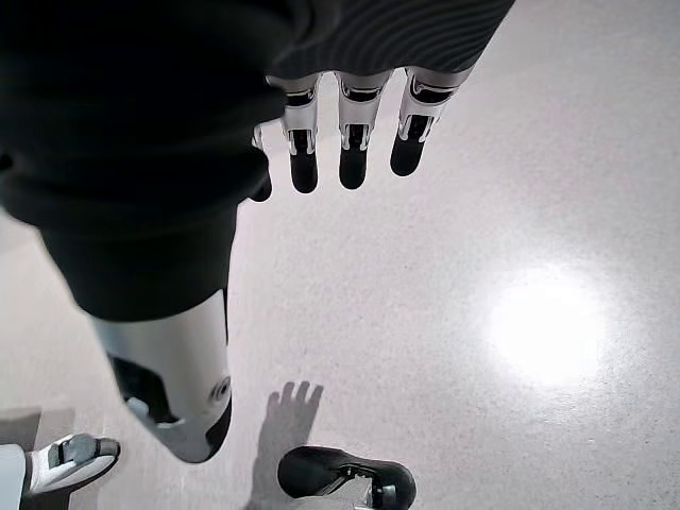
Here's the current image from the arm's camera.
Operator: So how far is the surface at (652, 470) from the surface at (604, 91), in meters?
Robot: ~0.606 m
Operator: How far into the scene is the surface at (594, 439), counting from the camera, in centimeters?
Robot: ~43.1 cm
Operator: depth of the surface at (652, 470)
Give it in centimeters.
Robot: ~40.3 cm
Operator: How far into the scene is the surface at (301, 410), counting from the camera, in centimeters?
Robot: ~52.3 cm
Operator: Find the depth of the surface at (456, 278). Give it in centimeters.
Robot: ~54.2 cm
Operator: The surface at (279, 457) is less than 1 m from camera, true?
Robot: yes
